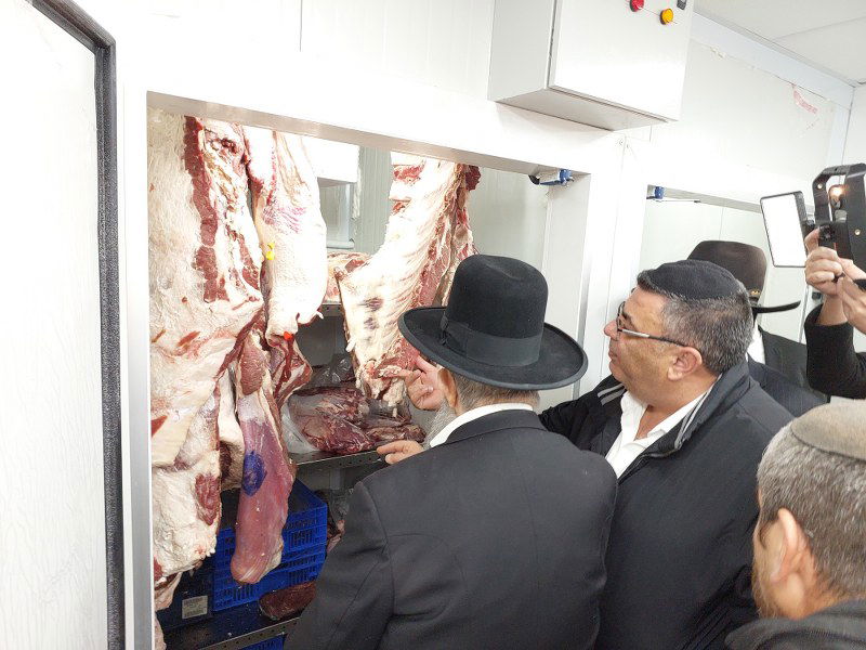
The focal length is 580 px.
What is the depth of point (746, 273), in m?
1.345
